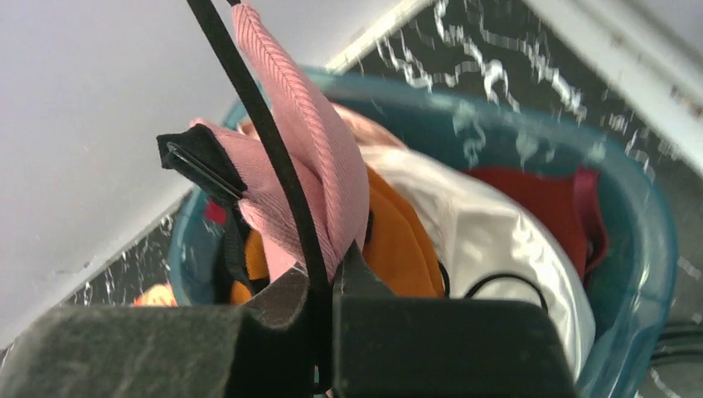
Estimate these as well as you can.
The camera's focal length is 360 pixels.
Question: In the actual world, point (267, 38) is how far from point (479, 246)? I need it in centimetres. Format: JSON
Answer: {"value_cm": 16.0}

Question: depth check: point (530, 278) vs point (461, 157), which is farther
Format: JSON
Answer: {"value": "point (461, 157)"}

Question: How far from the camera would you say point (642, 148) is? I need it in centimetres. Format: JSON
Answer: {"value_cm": 25.0}

